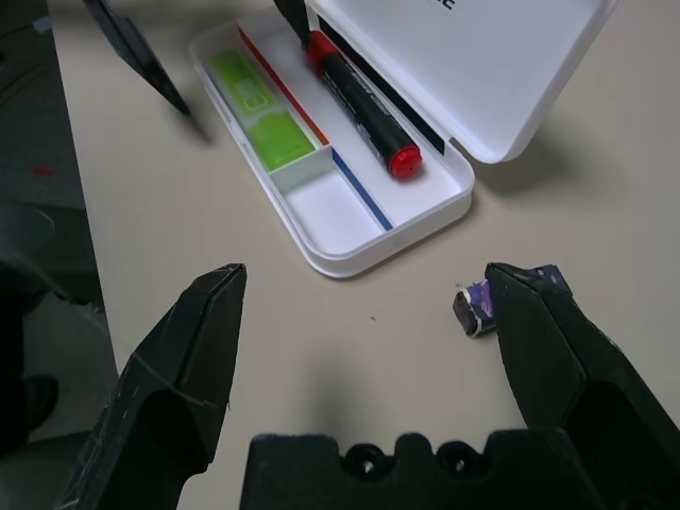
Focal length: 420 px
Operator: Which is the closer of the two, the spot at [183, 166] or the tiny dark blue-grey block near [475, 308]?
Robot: tiny dark blue-grey block near [475, 308]
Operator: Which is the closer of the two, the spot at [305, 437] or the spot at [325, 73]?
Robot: spot at [305, 437]
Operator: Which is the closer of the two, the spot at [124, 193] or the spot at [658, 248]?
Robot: spot at [658, 248]
